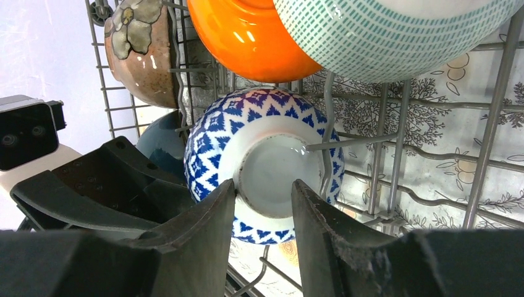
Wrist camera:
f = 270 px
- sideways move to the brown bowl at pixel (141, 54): 11.4 cm left
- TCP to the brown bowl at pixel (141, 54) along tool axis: 14.6 cm
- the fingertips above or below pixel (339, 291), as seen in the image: above
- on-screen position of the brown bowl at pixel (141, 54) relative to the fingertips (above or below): above
